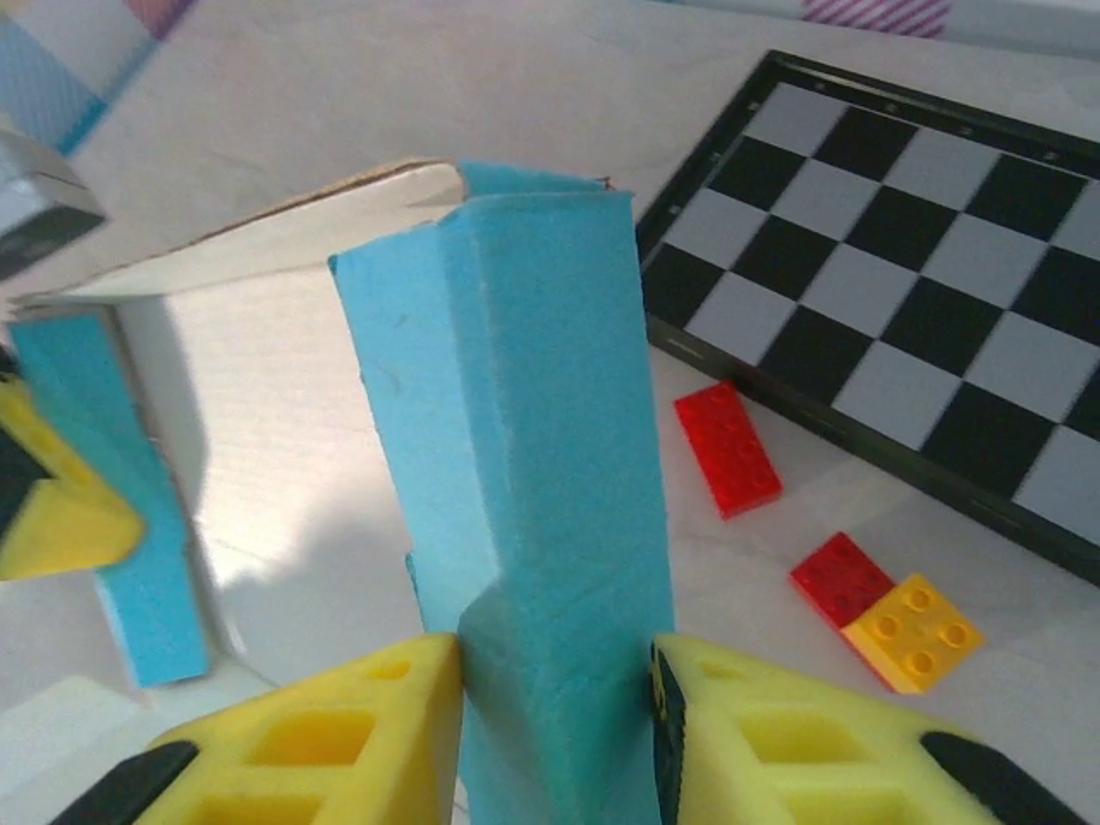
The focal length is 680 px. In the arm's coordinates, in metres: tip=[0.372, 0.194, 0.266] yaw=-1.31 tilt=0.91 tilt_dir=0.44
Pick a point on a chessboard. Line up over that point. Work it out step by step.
Chessboard: at (872, 250)
Where the gripper would land: (552, 669)
Offset right in the picture ≈ 0.116 m
Offset up in the picture ≈ 0.203 m
Picture right, in the arm's axes = (cos(yaw), sin(yaw)) = (cos(-1.31), sin(-1.31)) = (0.258, -0.966)
Picture up, in the arm's axes = (-sin(yaw), cos(yaw)) = (0.966, 0.258)
Move = offset right × picture right + offset up × picture up = 0.116 × (0.258, -0.966) + 0.203 × (0.966, 0.258) = (0.226, -0.060) m
Target = tip + move = (0.372, 0.194) + (0.226, -0.060) = (0.598, 0.134) m
Distance to move = √(0.226² + (-0.060)²) = 0.234 m
Lined up already (within 0.02 m)? 0.234 ≥ 0.02, so no
